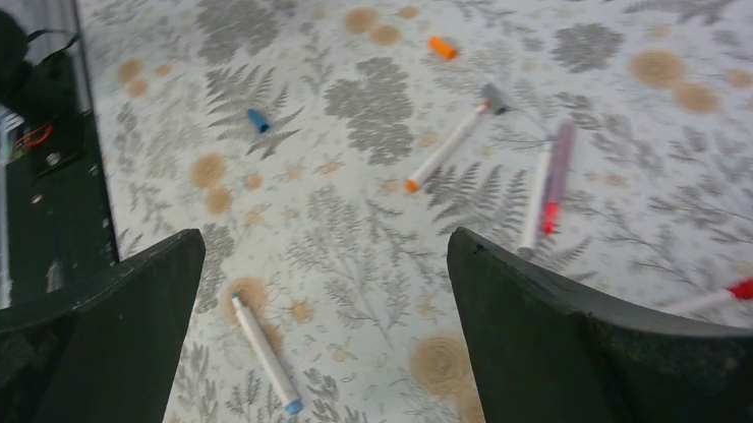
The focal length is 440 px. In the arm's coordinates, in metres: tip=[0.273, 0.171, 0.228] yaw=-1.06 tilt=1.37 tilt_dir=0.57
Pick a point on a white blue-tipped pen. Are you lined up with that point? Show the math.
White blue-tipped pen: at (287, 393)
Going straight down, the gripper lands at: (398, 338)
Gap right in the image ~ -0.086 m
Gap up in the image ~ -0.038 m
Image right, in the arm's axes = (cos(yaw), sin(yaw)) = (cos(-1.06), sin(-1.06)) = (0.489, -0.872)
Image up, in the arm's axes = (-sin(yaw), cos(yaw)) = (0.872, 0.489)
Move = gap right * image right + gap up * image up = -0.086 * (0.489, -0.872) + (-0.038) * (0.872, 0.489) = (-0.075, 0.056) m
Goal = tip + move = (0.273, 0.171) + (-0.075, 0.056) = (0.198, 0.227) m
Length of the move = sqrt((-0.075)**2 + 0.056**2) = 0.094 m
Lined up (within 0.02 m)? 0.094 >= 0.02, so no
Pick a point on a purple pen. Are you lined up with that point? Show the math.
Purple pen: at (560, 164)
Going straight down, the gripper lands at: (398, 338)
Gap right in the image ~ 0.141 m
Gap up in the image ~ 0.127 m
Image right, in the arm's axes = (cos(yaw), sin(yaw)) = (cos(-1.06), sin(-1.06)) = (0.489, -0.872)
Image up, in the arm's axes = (-sin(yaw), cos(yaw)) = (0.872, 0.489)
Move = gap right * image right + gap up * image up = 0.141 * (0.489, -0.872) + 0.127 * (0.872, 0.489) = (0.180, -0.061) m
Goal = tip + move = (0.273, 0.171) + (0.180, -0.061) = (0.453, 0.110) m
Length of the move = sqrt(0.180**2 + (-0.061)**2) = 0.190 m
Lined up (within 0.02 m)? 0.190 >= 0.02, so no
